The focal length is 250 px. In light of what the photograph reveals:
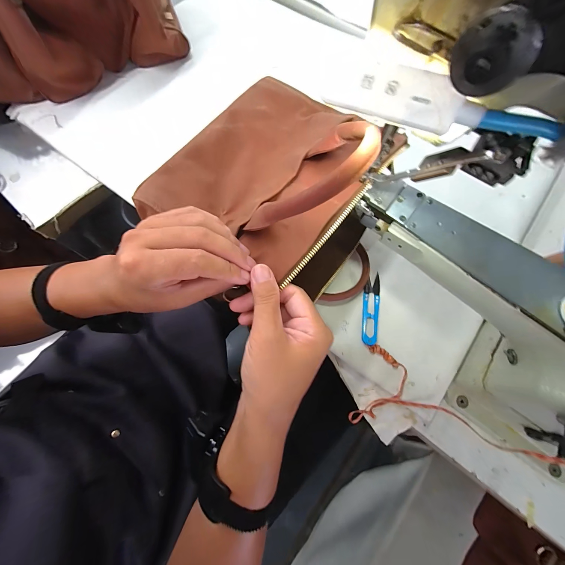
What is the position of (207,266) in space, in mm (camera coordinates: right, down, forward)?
(-57, -13, 194)

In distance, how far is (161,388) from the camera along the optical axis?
16.20 inches

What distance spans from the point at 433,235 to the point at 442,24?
6.10 inches

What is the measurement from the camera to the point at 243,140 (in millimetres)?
306

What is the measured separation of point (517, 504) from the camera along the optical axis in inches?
11.77

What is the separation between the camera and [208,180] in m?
0.29

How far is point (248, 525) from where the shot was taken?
0.21m

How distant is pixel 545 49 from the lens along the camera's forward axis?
0.302 ft

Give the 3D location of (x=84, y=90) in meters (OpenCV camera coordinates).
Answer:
(-0.372, -0.359, 0.471)

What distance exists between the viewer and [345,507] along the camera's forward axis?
595 millimetres

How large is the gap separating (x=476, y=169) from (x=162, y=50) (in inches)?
22.91

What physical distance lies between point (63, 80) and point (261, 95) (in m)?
0.39

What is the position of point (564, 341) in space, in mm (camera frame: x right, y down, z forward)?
(230, 48, 205)

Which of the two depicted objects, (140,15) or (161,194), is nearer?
(161,194)

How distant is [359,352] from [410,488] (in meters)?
0.38

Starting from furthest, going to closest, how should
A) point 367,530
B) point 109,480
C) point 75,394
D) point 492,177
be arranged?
point 367,530, point 75,394, point 109,480, point 492,177

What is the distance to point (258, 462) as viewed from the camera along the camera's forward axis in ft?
0.66

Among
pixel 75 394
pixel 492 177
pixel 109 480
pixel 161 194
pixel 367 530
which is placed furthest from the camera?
pixel 367 530

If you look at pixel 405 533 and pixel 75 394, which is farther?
pixel 405 533

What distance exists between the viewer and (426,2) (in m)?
0.11

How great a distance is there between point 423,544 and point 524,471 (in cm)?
27.6

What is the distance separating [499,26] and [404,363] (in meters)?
0.30

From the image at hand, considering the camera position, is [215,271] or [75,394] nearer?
[215,271]
